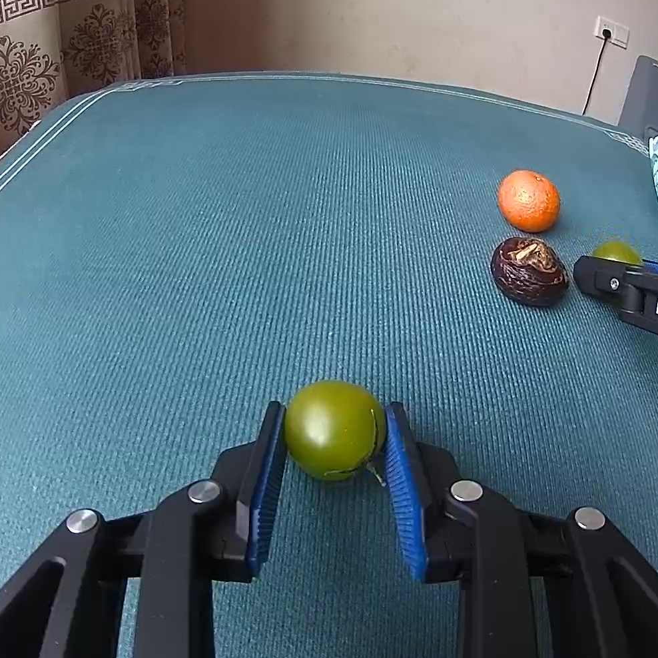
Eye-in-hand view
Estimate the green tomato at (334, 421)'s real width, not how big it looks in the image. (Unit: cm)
2.8 cm.
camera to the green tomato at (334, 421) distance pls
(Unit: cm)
10.6 cm.
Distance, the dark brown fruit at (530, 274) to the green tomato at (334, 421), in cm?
12.4 cm.
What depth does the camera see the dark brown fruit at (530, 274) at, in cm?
17.5 cm.
